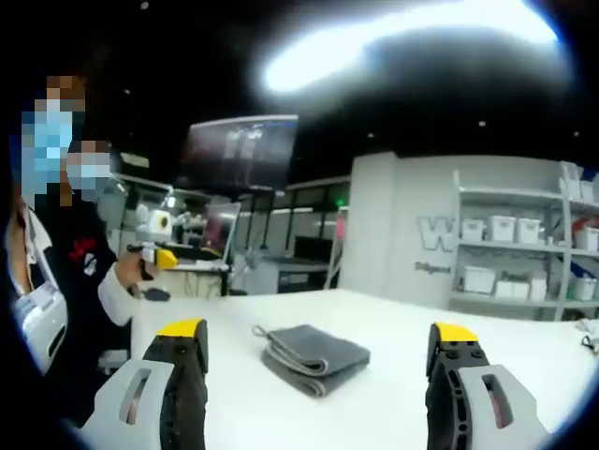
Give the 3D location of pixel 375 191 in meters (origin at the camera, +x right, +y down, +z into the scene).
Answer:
(0.996, -0.625, 2.948)

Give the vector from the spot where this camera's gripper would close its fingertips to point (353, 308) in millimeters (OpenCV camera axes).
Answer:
(176, 294, 710)

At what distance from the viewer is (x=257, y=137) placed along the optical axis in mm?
736

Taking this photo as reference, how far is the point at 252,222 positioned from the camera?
578.9cm

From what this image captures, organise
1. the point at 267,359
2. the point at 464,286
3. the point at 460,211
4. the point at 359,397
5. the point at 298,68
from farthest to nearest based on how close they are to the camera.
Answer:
the point at 460,211
the point at 464,286
the point at 298,68
the point at 267,359
the point at 359,397

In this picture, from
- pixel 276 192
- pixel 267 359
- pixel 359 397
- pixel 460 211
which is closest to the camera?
pixel 359 397

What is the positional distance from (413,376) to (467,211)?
2.65 meters

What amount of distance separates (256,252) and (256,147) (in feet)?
6.60

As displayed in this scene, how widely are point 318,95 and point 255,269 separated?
2448 millimetres

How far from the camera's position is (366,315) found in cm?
76.0

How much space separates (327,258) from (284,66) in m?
3.00

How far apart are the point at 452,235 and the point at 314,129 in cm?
263.4

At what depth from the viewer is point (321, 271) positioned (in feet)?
10.03

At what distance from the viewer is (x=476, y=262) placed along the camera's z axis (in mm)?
1861

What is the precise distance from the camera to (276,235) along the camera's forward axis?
16.669ft

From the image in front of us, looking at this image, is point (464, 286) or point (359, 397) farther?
point (464, 286)

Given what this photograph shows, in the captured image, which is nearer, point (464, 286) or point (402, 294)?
point (464, 286)

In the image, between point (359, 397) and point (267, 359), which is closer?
point (359, 397)

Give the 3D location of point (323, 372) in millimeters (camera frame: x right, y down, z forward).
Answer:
(19, 237, 272)

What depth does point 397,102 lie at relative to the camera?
2.00 m

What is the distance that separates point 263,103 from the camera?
2.34 metres

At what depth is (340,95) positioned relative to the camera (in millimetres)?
2085

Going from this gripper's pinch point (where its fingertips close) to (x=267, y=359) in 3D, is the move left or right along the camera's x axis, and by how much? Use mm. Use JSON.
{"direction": "left", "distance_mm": 108}

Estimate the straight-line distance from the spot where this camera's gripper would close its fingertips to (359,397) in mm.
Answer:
278

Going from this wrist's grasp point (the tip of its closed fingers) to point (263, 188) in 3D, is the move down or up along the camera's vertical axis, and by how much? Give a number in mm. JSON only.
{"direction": "up", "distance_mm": 218}

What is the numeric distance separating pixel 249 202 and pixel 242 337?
237.12 inches

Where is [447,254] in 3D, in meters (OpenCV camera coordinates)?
(1.822, 0.306, 2.198)
